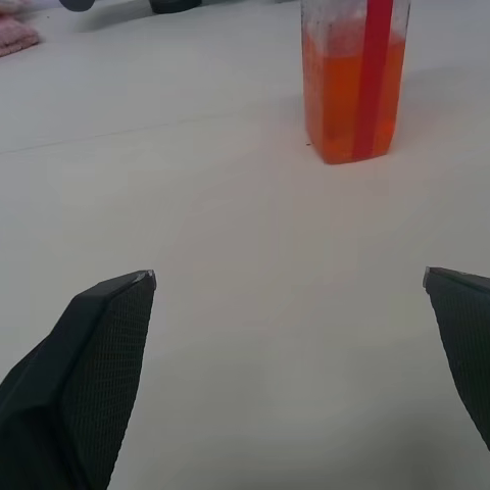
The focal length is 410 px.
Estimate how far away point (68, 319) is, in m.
0.072
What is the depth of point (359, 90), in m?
0.198
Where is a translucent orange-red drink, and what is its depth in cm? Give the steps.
Pixel: (351, 101)
Edges: (303, 82), (400, 82)
Apparent span = 400 - 303 = 97 px
Real span ≈ 5.0 cm
Distance from the camera = focal length · real span / apparent span = 410 · 5.0 / 97 = 21.1 cm
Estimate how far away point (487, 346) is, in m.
0.076
